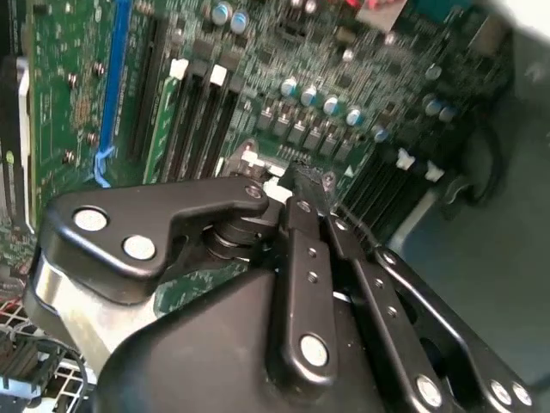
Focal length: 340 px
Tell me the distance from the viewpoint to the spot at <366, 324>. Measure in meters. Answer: 0.083 m from the camera.
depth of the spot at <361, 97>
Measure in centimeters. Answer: Looks like 19.4 cm.
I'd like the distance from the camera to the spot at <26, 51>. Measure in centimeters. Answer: Estimated at 12.1 cm.
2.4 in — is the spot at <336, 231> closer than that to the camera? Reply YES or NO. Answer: NO.
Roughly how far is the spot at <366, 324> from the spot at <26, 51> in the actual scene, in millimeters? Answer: I get 145 mm.
